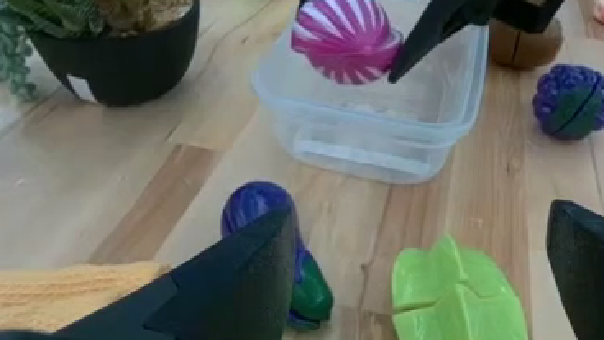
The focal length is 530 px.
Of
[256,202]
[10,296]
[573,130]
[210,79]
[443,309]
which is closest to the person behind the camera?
[443,309]

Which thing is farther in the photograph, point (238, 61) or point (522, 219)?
point (238, 61)

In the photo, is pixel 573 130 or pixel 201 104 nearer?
pixel 573 130

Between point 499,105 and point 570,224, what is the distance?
29.6 cm

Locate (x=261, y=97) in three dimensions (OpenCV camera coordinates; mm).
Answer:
(-20, -37, 274)

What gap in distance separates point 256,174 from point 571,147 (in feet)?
0.671

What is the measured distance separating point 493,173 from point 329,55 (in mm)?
127

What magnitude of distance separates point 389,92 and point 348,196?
0.366 feet

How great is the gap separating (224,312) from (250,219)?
16.8 centimetres

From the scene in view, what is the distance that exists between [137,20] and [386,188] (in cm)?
17.3

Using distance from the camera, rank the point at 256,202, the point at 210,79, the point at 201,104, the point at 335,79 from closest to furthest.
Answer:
the point at 256,202, the point at 335,79, the point at 201,104, the point at 210,79

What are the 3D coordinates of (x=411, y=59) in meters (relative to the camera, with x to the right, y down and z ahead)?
(0.058, -0.059, 0.276)

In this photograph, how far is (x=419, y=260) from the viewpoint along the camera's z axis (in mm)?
214

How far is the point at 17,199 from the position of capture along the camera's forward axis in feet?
0.957

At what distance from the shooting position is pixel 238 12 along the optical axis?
473 mm

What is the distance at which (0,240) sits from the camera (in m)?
0.270

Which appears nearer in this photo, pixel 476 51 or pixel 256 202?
pixel 256 202

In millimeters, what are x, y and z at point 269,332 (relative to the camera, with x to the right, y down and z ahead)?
(-5, 27, 91)

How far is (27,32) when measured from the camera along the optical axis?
30.7 centimetres

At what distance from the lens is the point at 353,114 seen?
0.262 meters

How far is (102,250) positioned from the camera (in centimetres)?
26.6

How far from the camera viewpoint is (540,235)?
0.271 metres

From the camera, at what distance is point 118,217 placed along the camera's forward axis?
0.927ft
